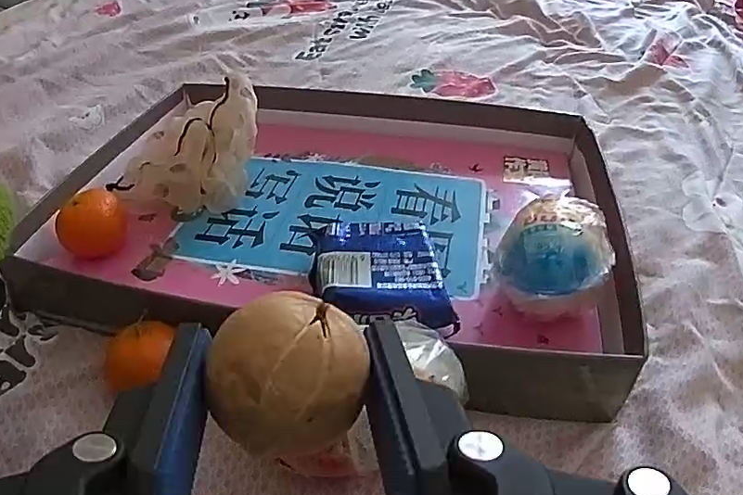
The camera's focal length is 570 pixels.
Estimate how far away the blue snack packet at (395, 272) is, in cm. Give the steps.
Physical size ≈ 5.8 cm
Opposite edges: (314, 257), (444, 281)
Apparent size = √((444 − 314)² + (281 − 257)²) = 132 px
Depth = focal length × physical size / apparent size = 570 × 5.8 / 132 = 25.0 cm
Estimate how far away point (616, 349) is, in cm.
20.6
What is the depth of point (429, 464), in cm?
7.1
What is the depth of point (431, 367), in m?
0.17
